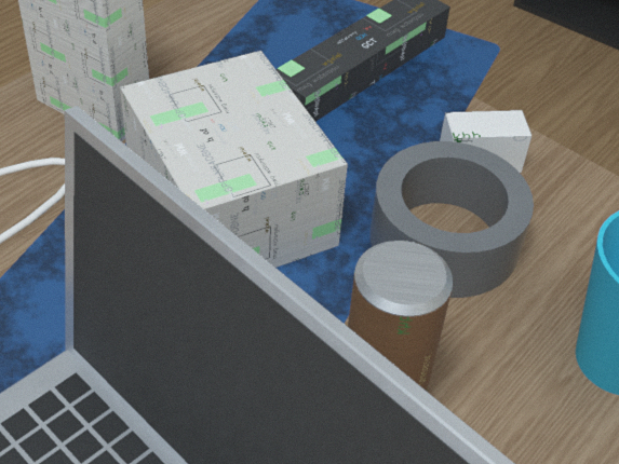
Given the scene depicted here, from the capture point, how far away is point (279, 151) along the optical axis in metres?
0.66

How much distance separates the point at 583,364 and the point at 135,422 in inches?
11.45

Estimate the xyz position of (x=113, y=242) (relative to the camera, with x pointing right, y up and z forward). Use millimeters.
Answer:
(-105, -5, 528)

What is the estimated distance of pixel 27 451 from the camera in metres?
0.58

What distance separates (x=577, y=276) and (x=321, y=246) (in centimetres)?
18.6

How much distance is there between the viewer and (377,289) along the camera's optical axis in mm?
518

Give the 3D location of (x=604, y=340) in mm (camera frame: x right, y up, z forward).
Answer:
(183, -67, 610)

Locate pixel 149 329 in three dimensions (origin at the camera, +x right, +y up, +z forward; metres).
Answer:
(-0.087, -0.053, 0.538)

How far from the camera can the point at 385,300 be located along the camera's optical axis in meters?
0.51

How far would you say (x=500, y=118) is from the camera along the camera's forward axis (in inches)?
30.10

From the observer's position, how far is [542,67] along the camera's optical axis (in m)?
2.25

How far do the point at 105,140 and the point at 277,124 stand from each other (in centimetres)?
20.4

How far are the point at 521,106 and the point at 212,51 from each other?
1399mm

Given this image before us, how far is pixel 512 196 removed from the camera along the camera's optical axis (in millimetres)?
694

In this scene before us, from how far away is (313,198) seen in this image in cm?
66.7

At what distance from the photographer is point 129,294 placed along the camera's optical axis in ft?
1.77

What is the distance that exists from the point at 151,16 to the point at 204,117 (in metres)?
0.26
